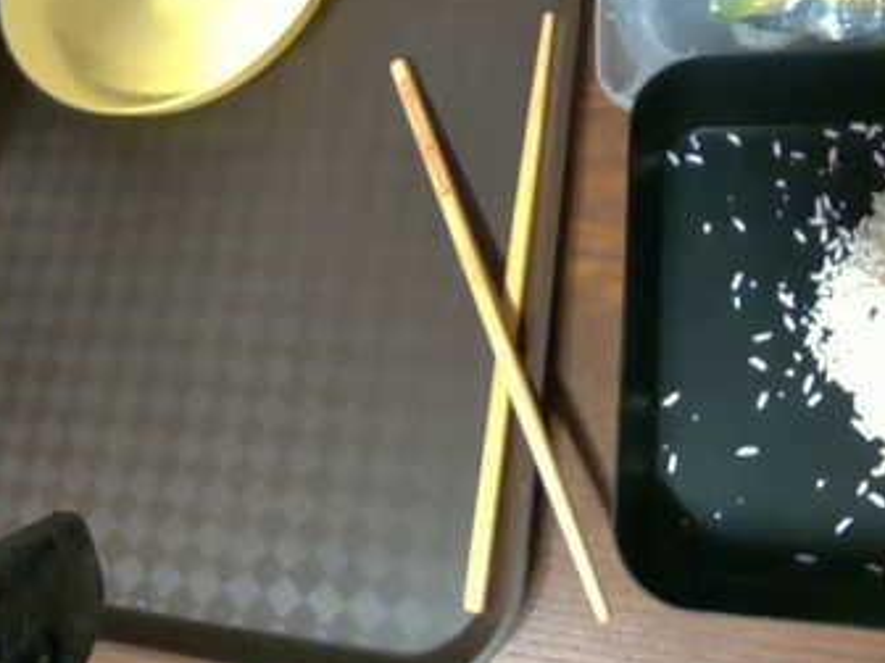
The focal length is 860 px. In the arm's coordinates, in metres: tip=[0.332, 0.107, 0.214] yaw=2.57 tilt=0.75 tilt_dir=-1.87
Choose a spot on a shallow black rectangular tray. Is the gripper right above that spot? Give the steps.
Shallow black rectangular tray: at (730, 519)
Going straight down, the gripper lands at: (665, 558)
Error right in the picture: about 0.023 m
Error up in the picture: about 0.014 m
Picture right, in the arm's axes = (cos(yaw), sin(yaw)) = (cos(2.57), sin(2.57)) = (-0.841, 0.541)
Picture up, in the arm's axes = (-sin(yaw), cos(yaw)) = (-0.541, -0.841)
Move = error right * picture right + error up * picture up = 0.023 * (-0.841, 0.541) + 0.014 * (-0.541, -0.841) = (-0.027, 0.001) m
New position = tip + move = (0.332, 0.107) + (-0.027, 0.001) = (0.305, 0.108) m
Length of the move = sqrt((-0.027)^2 + 0.001^2) = 0.027 m
Lined up (within 0.02 m)? 0.027 >= 0.02, so no
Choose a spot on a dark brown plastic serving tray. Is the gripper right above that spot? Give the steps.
Dark brown plastic serving tray: at (196, 364)
Going straight down, the gripper lands at: (665, 558)
Error right in the picture: about -0.193 m
Error up in the picture: about 0.077 m
Picture right, in the arm's axes = (cos(yaw), sin(yaw)) = (cos(2.57), sin(2.57)) = (-0.841, 0.541)
Picture up, in the arm's axes = (-sin(yaw), cos(yaw)) = (-0.541, -0.841)
Move = error right * picture right + error up * picture up = -0.193 * (-0.841, 0.541) + 0.077 * (-0.541, -0.841) = (0.121, -0.169) m
New position = tip + move = (0.332, 0.107) + (0.121, -0.169) = (0.453, -0.062) m
Length of the move = sqrt(0.121^2 + (-0.169)^2) = 0.208 m
Lined up (within 0.02 m)? 0.208 >= 0.02, so no
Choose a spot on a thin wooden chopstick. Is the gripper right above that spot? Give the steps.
Thin wooden chopstick: at (483, 295)
Going straight down, the gripper lands at: (665, 558)
Error right in the picture: about -0.064 m
Error up in the picture: about 0.096 m
Picture right, in the arm's axes = (cos(yaw), sin(yaw)) = (cos(2.57), sin(2.57)) = (-0.841, 0.541)
Picture up, in the arm's axes = (-sin(yaw), cos(yaw)) = (-0.541, -0.841)
Move = error right * picture right + error up * picture up = -0.064 * (-0.841, 0.541) + 0.096 * (-0.541, -0.841) = (0.002, -0.115) m
New position = tip + move = (0.332, 0.107) + (0.002, -0.115) = (0.334, -0.008) m
Length of the move = sqrt(0.002^2 + (-0.115)^2) = 0.115 m
Lined up (within 0.02 m)? 0.115 >= 0.02, so no
